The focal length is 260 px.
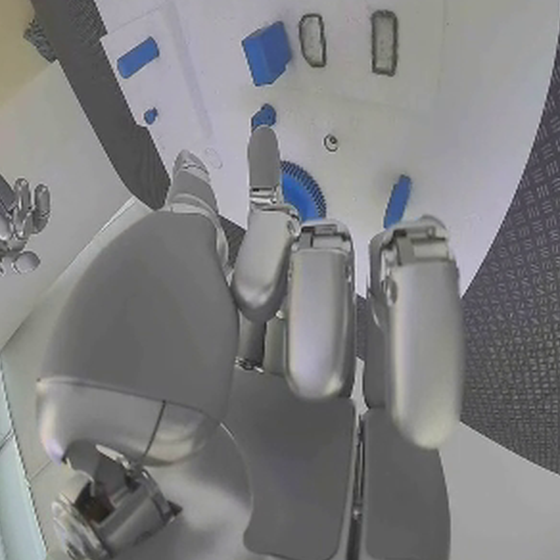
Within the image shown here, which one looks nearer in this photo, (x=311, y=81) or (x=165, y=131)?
(x=311, y=81)

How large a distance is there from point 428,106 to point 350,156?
0.059 m

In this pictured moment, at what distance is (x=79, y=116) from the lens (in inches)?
37.32

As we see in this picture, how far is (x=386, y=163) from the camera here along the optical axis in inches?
5.63

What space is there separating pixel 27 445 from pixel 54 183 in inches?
43.12

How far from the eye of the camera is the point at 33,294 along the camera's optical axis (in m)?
1.039

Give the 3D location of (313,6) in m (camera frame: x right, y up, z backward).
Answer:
(0.022, 0.101, -0.096)

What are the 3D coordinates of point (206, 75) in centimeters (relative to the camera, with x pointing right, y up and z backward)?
(-5.4, 12.8, -17.1)

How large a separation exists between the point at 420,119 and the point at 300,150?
0.087 metres

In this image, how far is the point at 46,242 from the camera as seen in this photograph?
1.025 metres

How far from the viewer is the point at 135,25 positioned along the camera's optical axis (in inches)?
6.02

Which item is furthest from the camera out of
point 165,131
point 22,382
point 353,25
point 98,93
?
point 22,382

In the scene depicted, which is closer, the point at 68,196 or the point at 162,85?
the point at 162,85

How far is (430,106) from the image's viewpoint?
0.337 feet

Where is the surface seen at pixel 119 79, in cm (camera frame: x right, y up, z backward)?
(-17.7, 18.1, -21.8)

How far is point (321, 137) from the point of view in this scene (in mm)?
158

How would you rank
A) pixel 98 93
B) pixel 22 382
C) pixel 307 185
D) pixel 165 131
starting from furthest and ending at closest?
1. pixel 22 382
2. pixel 98 93
3. pixel 165 131
4. pixel 307 185

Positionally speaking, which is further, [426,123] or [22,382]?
[22,382]

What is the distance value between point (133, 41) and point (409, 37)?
0.743 ft

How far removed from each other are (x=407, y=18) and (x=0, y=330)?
1748 millimetres

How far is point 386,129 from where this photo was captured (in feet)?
0.417

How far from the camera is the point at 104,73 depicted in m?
0.264

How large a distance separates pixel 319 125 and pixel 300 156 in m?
0.031
